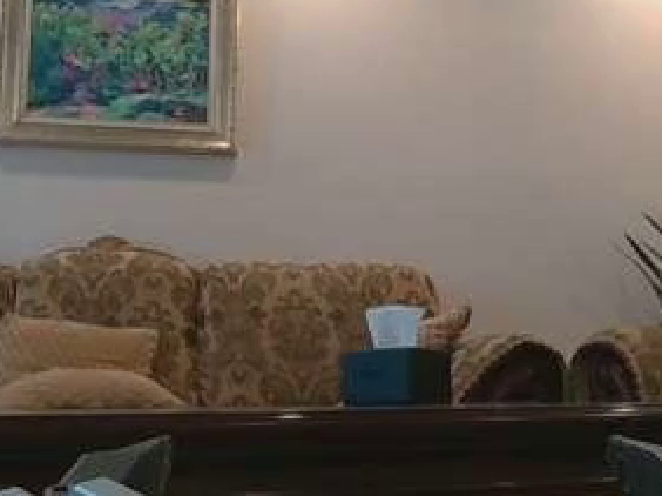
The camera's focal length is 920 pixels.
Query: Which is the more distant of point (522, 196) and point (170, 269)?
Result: Point (522, 196)
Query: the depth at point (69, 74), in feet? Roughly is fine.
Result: 10 feet
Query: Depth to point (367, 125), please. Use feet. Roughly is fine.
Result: 11 feet
